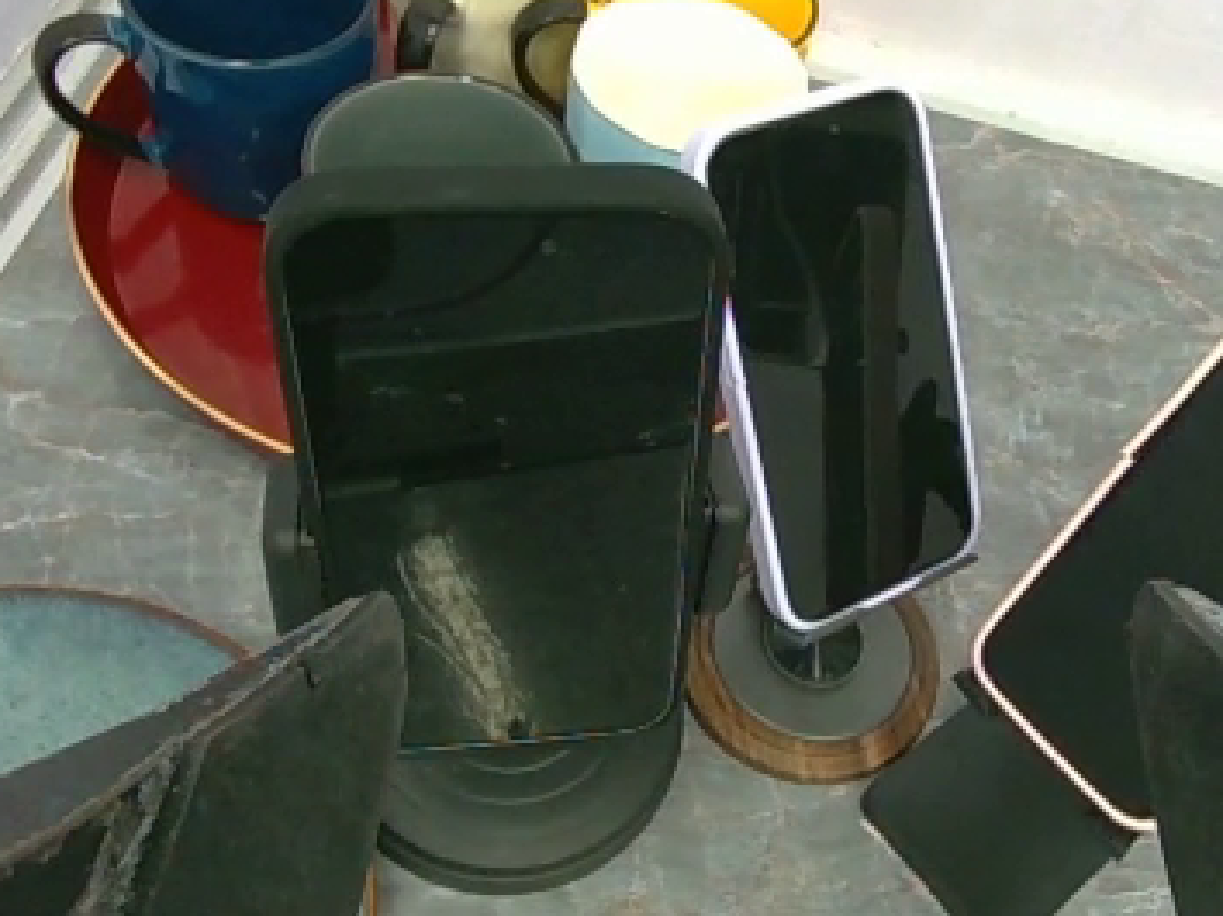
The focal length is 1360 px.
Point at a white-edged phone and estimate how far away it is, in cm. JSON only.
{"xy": [844, 350], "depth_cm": 38.3}
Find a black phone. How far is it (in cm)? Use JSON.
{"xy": [499, 333], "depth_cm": 22.8}
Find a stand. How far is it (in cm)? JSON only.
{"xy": [827, 710], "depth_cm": 45.9}
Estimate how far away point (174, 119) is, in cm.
49.3
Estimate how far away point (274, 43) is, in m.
0.538
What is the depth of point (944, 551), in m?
0.421
